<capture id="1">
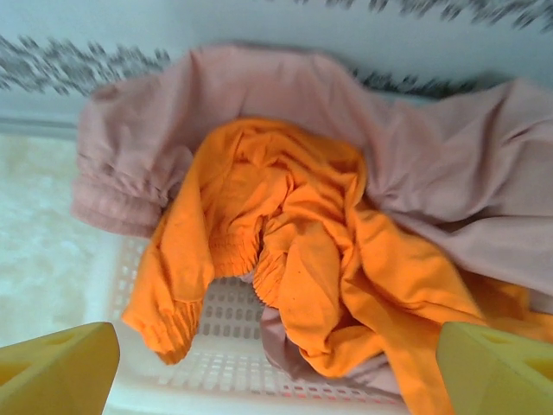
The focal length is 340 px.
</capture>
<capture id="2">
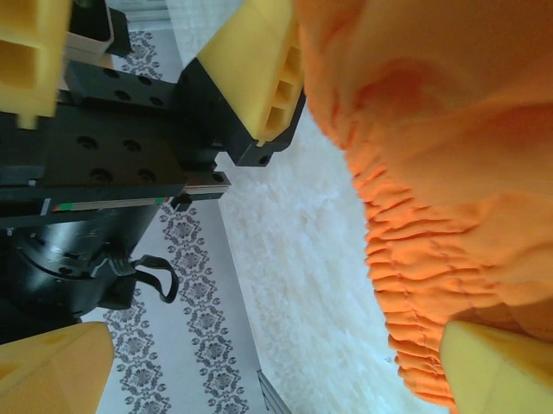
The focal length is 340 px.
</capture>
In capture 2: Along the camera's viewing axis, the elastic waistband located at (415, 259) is 10 cm out.
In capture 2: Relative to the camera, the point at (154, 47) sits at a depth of 66 cm.
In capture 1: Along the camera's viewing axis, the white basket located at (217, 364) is 27 cm out.
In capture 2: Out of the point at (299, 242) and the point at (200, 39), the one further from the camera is the point at (200, 39).
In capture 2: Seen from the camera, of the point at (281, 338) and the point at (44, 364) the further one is the point at (281, 338).
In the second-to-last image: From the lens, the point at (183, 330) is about 24 cm away.
